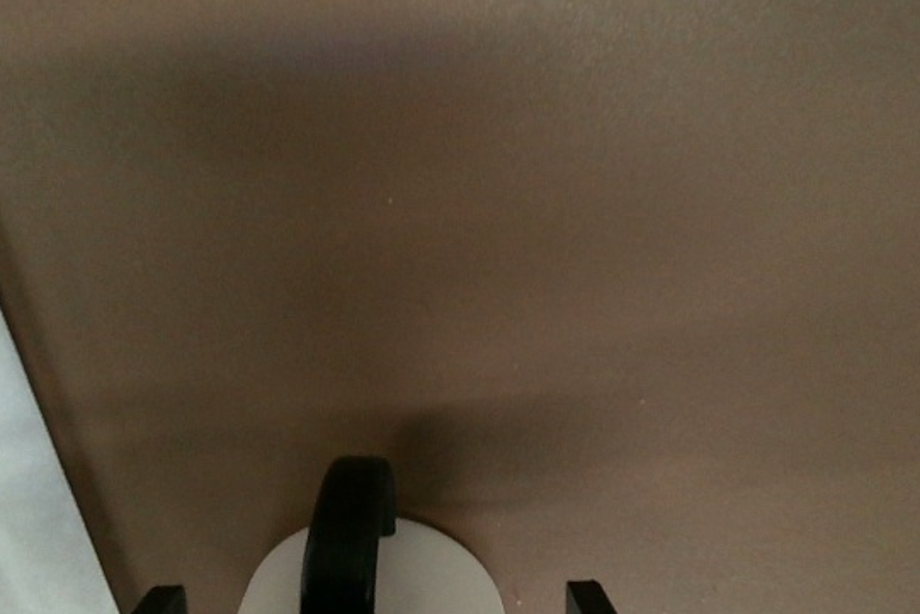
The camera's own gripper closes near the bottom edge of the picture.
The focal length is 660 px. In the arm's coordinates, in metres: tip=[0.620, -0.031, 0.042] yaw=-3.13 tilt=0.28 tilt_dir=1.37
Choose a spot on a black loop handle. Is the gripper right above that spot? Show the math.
Black loop handle: at (356, 505)
Going straight down, the gripper lands at: (379, 594)
Gap right in the picture ≈ -0.005 m
Gap up in the picture ≈ 0.024 m
Picture right, in the arm's axes = (cos(yaw), sin(yaw)) = (cos(-3.13), sin(-3.13)) = (-1.000, -0.012)
Picture up, in the arm's axes = (-sin(yaw), cos(yaw)) = (0.012, -1.000)
Move = gap right · picture right + gap up · picture up = -0.005 · (-1.000, -0.012) + 0.024 · (0.012, -1.000) = (0.005, -0.024) m
Target = tip + move = (0.620, -0.031) + (0.005, -0.024) = (0.625, -0.055) m
Distance to move = √(0.005² + (-0.024)²) = 0.025 m
Lined up (within 0.02 m)? 0.025 ≥ 0.02, so no
